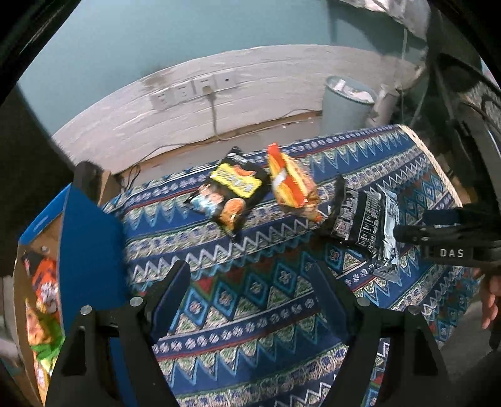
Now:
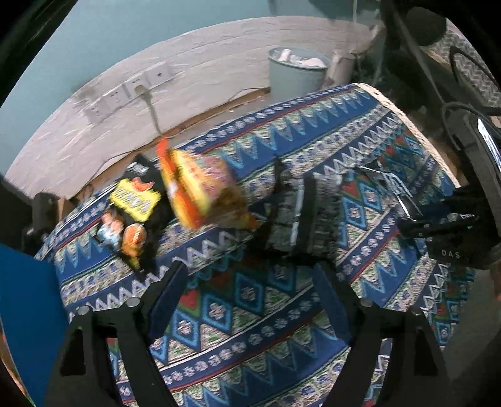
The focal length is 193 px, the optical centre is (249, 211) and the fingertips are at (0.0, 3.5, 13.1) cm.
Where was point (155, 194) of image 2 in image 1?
[257, 180]
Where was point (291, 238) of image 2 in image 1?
[348, 230]
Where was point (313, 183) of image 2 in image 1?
[365, 195]
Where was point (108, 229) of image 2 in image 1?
[205, 199]
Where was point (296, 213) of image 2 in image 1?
[352, 213]
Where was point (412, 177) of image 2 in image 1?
[431, 206]
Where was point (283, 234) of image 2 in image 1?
[343, 226]
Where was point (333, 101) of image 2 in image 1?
[380, 138]
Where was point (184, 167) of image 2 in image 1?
[290, 166]
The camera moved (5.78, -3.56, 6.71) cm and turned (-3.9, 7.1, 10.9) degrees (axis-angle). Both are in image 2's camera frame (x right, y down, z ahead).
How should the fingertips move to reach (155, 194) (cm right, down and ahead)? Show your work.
In image 1: (257, 180)
Lens distortion: too large to triangulate
Depth by eye: about 15.9 cm
Right of the camera: about -8.5 cm
Down from the camera: about -1.5 cm
Offset = (right, down, depth) - fingertips = (-8.5, -1.5, 15.9) - (0.0, 3.5, 13.1) = (-8.5, -5.0, 2.8) cm
Would closing now pinch that exact spot? no
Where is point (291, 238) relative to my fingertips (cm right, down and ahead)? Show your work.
In image 1: (348, 230)
Lens distortion: large, but it mostly cancels out here
Corrected for the turn = (348, 230) rotated by (3.9, -7.1, -10.9) degrees = (320, 200)
Parallax in y = 200 - 238 = -38 px
Pixels from centre = 200 - 211 = -11 px
Depth = (focal length * move down - pixels from centre * move ahead) / parallax = (193 * (-3.56) - (-11) * 6.71) / (-38) = (-687.08 - (-73.81)) / (-38) = -613.27 / (-38) = 16.1 cm
Right of the camera = (x - centre x) * depth / focal length = (291 - 249) * 16.1 / 193 = 3.5 cm
Down from the camera = (y - centre y) * depth / focal length = (238 - 211) * 16.1 / 193 = 2.3 cm
Offset = (right, down, depth) - fingertips = (3.5, 2.3, 16.1) - (0.0, 3.5, 13.1) = (3.5, -1.2, 3.0) cm
Would closing now pinch that exact spot? no
